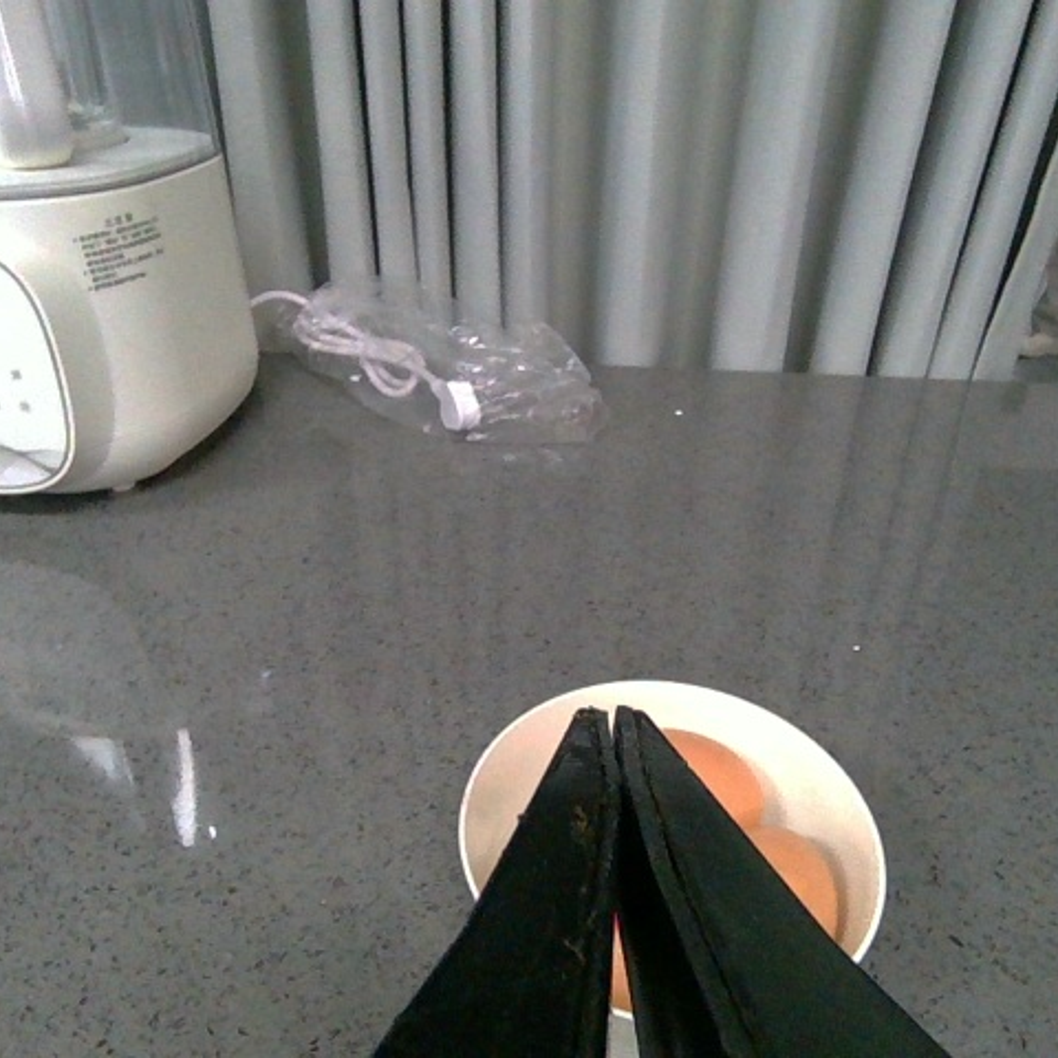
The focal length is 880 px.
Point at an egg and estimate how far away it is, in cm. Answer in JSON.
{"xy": [721, 770], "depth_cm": 27.0}
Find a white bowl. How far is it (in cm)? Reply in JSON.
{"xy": [814, 799], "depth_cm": 26.8}
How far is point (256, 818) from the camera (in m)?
0.305
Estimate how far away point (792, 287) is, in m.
0.654
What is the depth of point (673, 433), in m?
0.586
